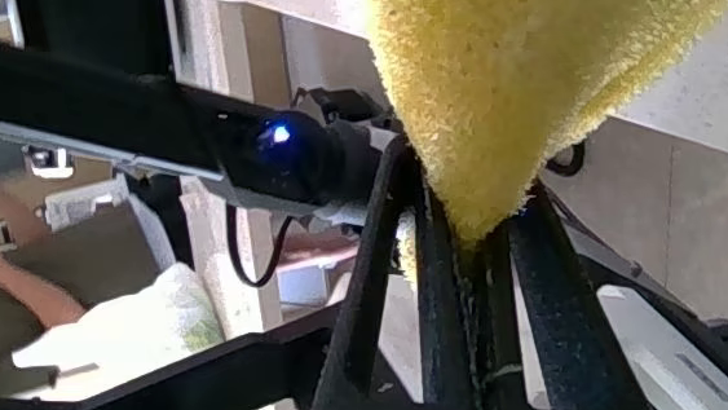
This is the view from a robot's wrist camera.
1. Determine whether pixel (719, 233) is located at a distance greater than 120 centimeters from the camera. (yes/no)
Yes.
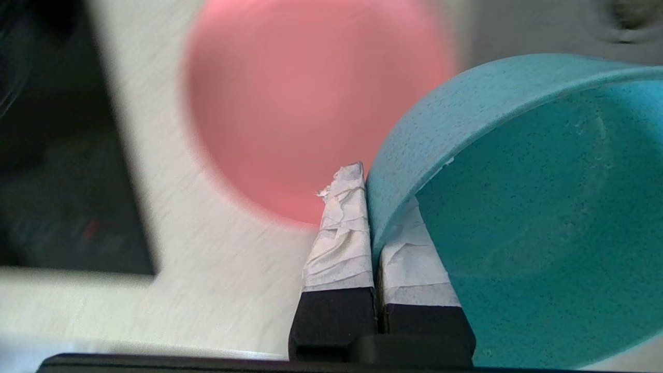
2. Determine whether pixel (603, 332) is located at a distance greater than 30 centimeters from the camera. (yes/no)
No.
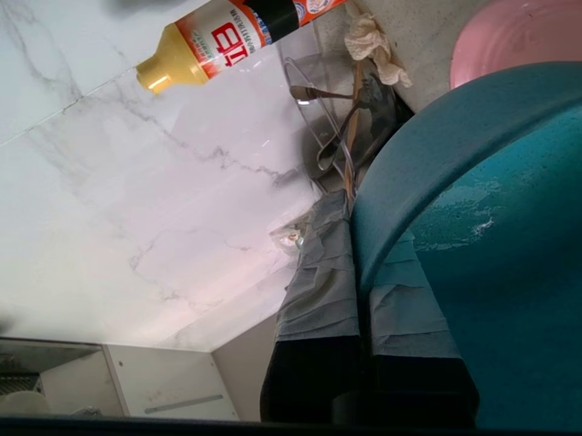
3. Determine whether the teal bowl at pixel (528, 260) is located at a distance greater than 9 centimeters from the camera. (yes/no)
Yes.
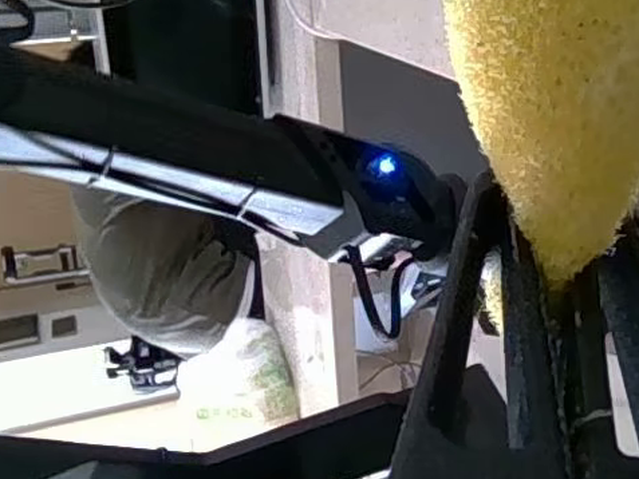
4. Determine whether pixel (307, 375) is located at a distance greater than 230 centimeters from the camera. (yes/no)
No.
